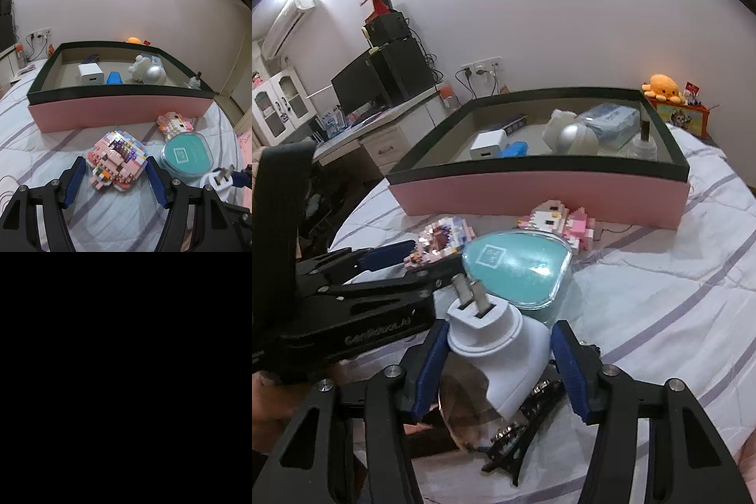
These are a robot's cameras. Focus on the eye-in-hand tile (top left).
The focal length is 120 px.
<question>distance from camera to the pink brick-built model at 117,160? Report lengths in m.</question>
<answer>around 0.101 m</answer>
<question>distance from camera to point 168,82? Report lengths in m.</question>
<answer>around 0.263 m</answer>
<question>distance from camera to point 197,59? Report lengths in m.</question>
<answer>around 1.472 m</answer>
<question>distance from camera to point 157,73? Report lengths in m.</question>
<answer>around 0.189 m</answer>
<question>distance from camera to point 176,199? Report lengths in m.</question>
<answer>around 0.060 m</answer>
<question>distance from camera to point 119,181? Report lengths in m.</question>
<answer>around 0.099 m</answer>
